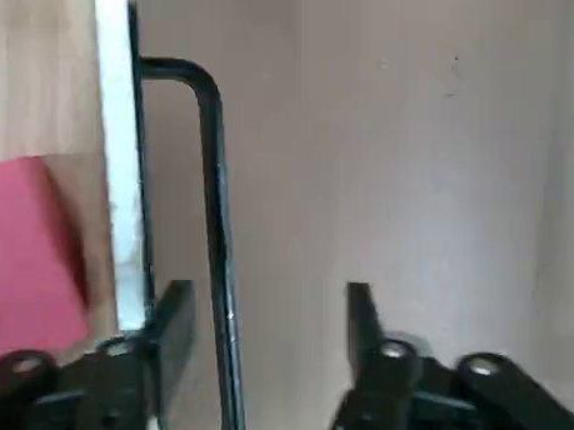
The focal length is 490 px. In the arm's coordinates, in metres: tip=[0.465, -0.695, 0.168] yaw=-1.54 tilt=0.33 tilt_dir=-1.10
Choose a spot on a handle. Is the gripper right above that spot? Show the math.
Handle: at (216, 214)
Spot straight below the gripper: (212, 228)
Error right in the image ≈ -0.011 m
Error up in the image ≈ 0.023 m
Image right, in the arm's axes = (cos(yaw), sin(yaw)) = (cos(-1.54), sin(-1.54)) = (0.031, -1.000)
Image up, in the arm's axes = (-sin(yaw), cos(yaw)) = (1.000, 0.031)
Move = error right × image right + error up × image up = -0.011 × (0.031, -1.000) + 0.023 × (1.000, 0.031) = (0.023, 0.012) m
Goal = tip + move = (0.465, -0.695) + (0.023, 0.012) = (0.488, -0.683) m
Distance to move = √(0.023² + 0.012²) = 0.026 m
Lined up (within 0.02 m)? 0.026 ≥ 0.02, so no
